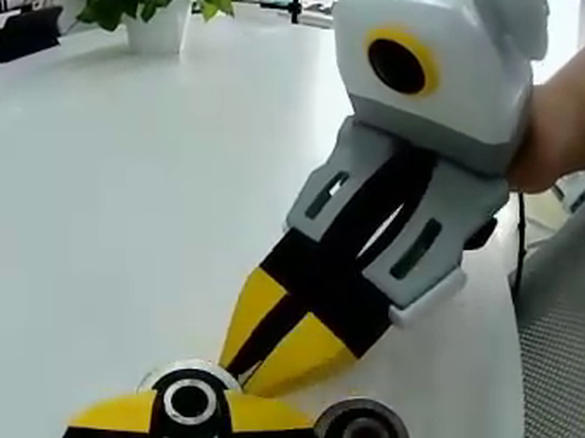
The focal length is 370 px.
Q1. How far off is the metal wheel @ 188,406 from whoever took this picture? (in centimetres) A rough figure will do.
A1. Looks like 11 centimetres.

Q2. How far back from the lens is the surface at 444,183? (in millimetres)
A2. 134 millimetres.

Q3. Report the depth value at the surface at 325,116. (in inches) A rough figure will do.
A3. Its depth is about 18 inches.

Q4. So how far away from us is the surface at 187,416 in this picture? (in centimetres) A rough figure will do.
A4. Depth: 11 centimetres.

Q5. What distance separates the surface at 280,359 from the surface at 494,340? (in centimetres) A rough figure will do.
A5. Looks like 15 centimetres.

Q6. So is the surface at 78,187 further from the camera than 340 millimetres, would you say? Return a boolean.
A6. False

